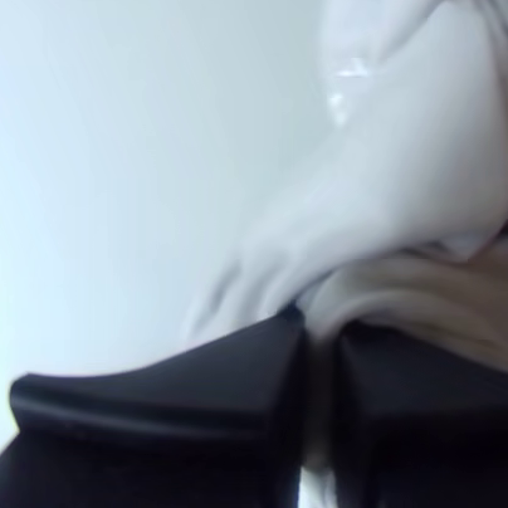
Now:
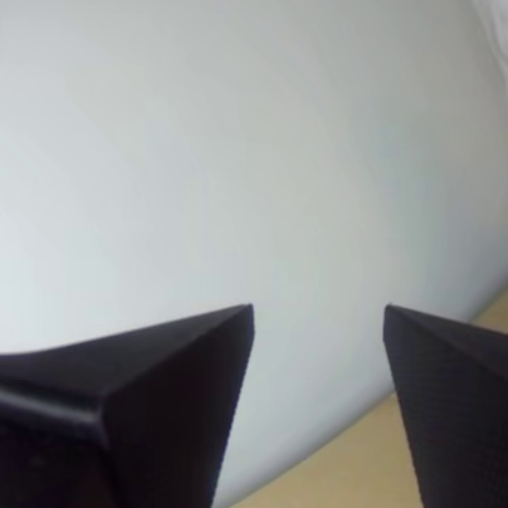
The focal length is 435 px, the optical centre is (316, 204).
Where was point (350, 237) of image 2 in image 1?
[228, 160]
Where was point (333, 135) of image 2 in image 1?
[210, 27]
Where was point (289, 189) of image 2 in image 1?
[146, 98]
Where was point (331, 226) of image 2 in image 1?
[202, 147]
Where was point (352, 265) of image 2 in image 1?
[232, 198]
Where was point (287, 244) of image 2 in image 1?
[142, 171]
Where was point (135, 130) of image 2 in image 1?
out of view
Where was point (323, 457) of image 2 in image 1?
hidden
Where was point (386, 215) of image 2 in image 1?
[281, 132]
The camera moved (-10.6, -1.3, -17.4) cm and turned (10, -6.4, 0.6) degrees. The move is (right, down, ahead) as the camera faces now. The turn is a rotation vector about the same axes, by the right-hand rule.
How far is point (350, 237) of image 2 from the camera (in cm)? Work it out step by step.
Same point in image 1: (228, 160)
Lens distortion: small
Without the rotation = (228, 160) rotated by (-10, 6.4, -0.6) degrees = (278, 237)
Disparity in x = 278 - 350 = -72 px
Pixels from centre = 278 - 316 = -38 px
Depth = (focal length * move right - pixels from centre * move ahead) / disparity = (435 * (-10.6) - (-38) * (-17.4)) / (-72) = (-4611 - 661.2) / (-72) = -5272.2 / (-72) = 73.2 cm
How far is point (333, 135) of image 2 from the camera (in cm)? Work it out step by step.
Same point in image 1: (210, 27)
Lens distortion: too large to triangulate
Depth: about 72.2 cm
